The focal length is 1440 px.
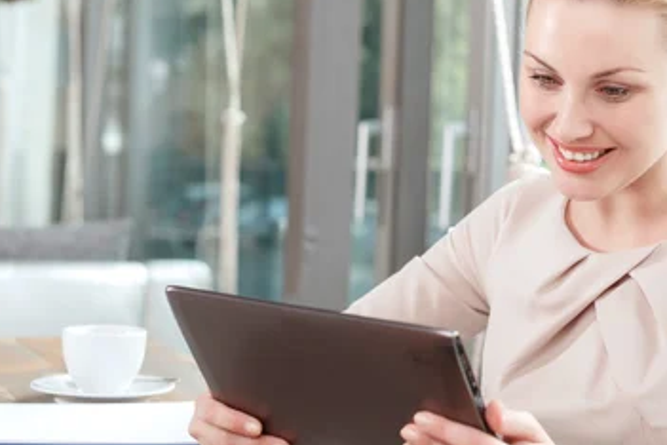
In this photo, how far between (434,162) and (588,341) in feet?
5.01

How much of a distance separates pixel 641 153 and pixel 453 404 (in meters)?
0.46

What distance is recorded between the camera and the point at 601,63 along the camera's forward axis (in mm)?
1327

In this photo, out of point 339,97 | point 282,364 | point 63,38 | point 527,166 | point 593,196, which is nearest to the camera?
point 282,364

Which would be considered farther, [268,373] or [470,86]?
[470,86]

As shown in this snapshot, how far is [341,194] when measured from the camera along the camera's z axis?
2636mm

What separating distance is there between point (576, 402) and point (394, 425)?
380mm

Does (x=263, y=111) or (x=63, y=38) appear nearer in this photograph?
(x=263, y=111)

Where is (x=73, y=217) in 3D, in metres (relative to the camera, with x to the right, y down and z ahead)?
(-0.97, -0.02, 5.40)

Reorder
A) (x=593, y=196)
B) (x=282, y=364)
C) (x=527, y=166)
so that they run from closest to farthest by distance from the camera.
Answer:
(x=282, y=364) → (x=593, y=196) → (x=527, y=166)

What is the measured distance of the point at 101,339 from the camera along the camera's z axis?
4.96 ft

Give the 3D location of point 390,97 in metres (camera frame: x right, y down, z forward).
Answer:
(0.11, -0.24, 2.75)

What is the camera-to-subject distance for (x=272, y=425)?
3.90ft

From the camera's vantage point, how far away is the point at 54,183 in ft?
19.4

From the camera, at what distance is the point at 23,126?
21.1ft

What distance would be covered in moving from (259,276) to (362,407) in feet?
10.0

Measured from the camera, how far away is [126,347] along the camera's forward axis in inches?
59.8

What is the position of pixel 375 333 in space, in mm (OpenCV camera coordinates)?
(29, 77, 1003)

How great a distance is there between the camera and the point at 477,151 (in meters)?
2.63

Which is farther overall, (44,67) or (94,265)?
(44,67)

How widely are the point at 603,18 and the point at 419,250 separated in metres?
1.49

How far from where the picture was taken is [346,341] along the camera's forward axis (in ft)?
3.40

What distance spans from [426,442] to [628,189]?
0.52m
